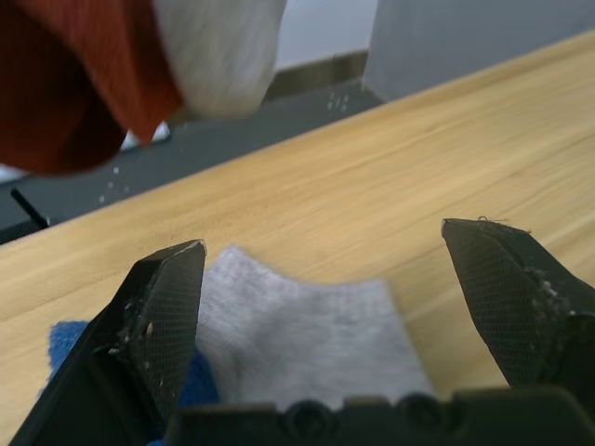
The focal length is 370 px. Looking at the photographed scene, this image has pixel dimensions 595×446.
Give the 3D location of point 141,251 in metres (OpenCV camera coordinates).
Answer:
(-0.066, 0.013, 0.151)

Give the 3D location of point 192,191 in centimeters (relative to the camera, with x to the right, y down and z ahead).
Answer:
(-4.9, -1.3, 16.6)

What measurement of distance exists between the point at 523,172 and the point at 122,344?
0.19m

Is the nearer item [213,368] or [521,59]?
[213,368]

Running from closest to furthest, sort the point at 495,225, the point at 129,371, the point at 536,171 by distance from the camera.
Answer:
1. the point at 129,371
2. the point at 495,225
3. the point at 536,171

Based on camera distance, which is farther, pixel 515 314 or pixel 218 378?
pixel 218 378

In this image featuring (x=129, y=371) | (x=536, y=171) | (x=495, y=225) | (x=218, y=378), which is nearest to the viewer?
(x=129, y=371)

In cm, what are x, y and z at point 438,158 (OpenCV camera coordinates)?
(6.8, -3.0, 17.9)

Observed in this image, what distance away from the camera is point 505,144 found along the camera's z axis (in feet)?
0.61

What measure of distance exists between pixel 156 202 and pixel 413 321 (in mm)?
120

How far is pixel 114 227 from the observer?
155 millimetres

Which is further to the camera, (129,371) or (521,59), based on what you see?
(521,59)

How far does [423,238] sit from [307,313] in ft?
0.20

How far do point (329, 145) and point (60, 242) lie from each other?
12.9 centimetres

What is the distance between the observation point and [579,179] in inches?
6.88

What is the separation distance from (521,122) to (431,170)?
2.53 inches

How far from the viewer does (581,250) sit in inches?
6.15

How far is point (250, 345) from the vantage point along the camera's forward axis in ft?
0.42

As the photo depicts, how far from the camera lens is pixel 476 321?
9.1 centimetres

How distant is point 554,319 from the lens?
6.2 centimetres

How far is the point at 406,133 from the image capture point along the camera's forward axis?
18.7 cm

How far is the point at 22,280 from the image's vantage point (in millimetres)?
142

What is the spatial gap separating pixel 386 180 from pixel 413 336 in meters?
0.07
